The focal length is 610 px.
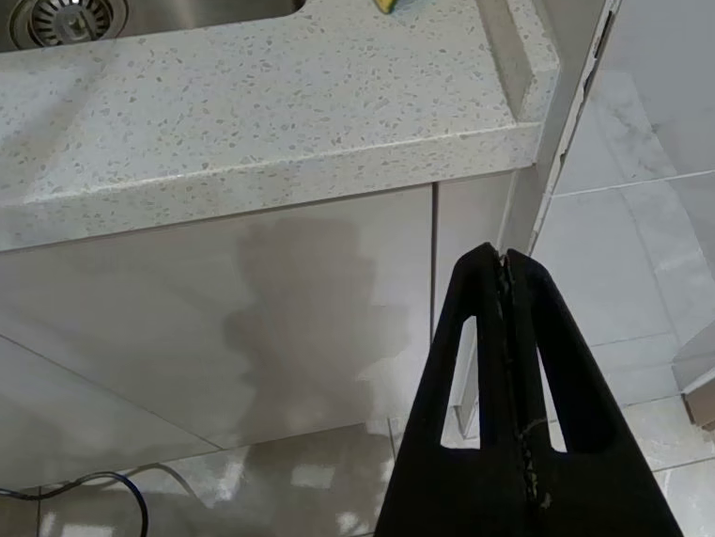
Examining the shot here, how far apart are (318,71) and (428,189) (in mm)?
99

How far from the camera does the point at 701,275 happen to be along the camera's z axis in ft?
1.834

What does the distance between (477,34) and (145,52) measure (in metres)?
0.190

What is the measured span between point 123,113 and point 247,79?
0.223 feet

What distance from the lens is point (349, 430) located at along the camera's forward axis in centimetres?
125.5

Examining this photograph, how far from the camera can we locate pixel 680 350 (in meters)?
0.822

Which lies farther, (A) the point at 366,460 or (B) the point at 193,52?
(A) the point at 366,460

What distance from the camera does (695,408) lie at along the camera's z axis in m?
1.098

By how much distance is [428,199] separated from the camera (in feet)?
1.328

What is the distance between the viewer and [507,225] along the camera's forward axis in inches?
18.04

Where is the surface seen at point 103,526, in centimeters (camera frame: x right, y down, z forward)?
(-49.5, 51.0, 125.2)

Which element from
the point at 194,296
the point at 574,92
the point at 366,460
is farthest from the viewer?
the point at 366,460

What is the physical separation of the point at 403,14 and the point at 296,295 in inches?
10.07

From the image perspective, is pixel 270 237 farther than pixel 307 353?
No

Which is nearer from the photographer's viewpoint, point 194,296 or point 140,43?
point 140,43

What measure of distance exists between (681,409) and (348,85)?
1104mm

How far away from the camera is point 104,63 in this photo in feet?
1.201

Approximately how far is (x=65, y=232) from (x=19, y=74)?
0.090 meters

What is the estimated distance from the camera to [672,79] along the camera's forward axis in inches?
11.42

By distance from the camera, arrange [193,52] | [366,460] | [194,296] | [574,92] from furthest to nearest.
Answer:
[366,460]
[194,296]
[193,52]
[574,92]

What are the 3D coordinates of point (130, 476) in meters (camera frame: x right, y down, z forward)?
(-0.448, 0.417, 1.266)

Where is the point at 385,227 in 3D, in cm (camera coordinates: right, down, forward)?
(2.2, -2.9, 43.5)

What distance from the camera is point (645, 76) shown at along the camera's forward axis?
11.23 inches
